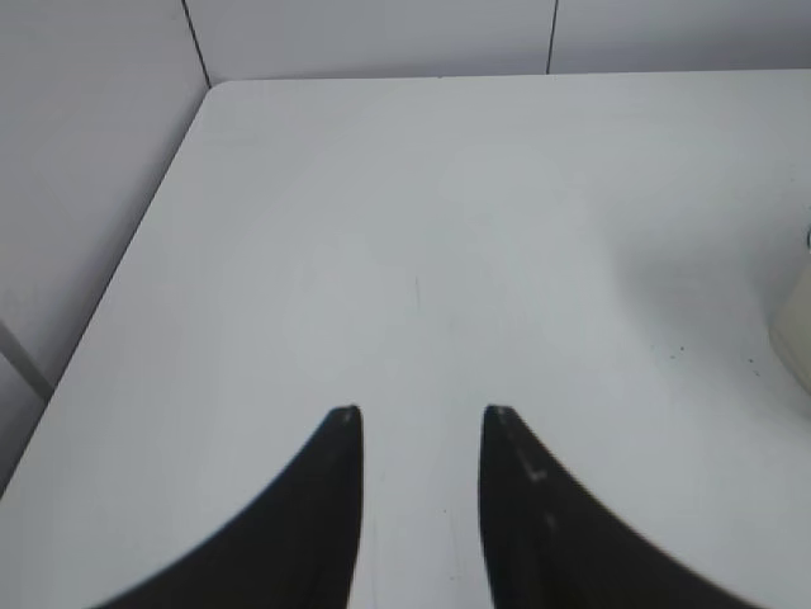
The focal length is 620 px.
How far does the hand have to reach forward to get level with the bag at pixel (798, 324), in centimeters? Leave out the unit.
26.0
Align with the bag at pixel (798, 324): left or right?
right
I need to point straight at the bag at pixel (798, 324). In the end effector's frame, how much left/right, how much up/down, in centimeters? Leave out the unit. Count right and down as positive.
(24.3, 9.3)
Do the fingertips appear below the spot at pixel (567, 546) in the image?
no
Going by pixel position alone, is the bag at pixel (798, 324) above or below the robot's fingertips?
above
